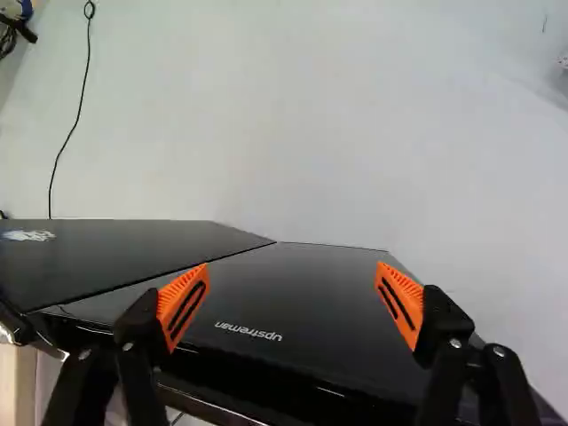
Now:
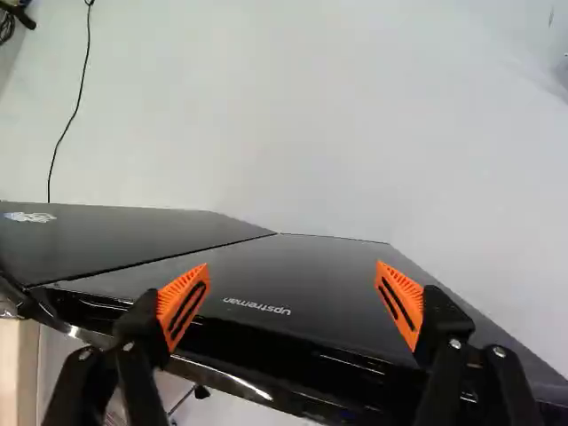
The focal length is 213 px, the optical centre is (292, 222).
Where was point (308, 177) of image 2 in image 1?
[306, 186]
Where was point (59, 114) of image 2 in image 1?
[60, 126]
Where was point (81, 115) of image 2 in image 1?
[81, 126]
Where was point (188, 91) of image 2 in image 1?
[187, 103]
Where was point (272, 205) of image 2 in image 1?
[271, 214]
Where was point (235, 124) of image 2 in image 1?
[234, 135]
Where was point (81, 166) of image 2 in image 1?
[81, 177]
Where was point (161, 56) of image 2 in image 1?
[161, 69]
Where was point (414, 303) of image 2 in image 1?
on the gripper
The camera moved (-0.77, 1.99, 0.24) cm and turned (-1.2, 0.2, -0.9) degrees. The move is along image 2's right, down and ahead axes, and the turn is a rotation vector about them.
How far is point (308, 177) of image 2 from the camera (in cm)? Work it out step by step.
Match in image 1: (306, 186)
Lens distortion: small
Without the rotation = (306, 186) rotated by (1.2, -0.2, 0.9) degrees = (306, 182)
Parallax in y = 182 − 177 = 5 px, too small to triangulate
Depth by eye ≈ 94.6 cm
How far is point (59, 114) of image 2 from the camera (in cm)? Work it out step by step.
Match in image 1: (60, 126)
Lens distortion: too large to triangulate
Depth by eye ≈ 145.4 cm
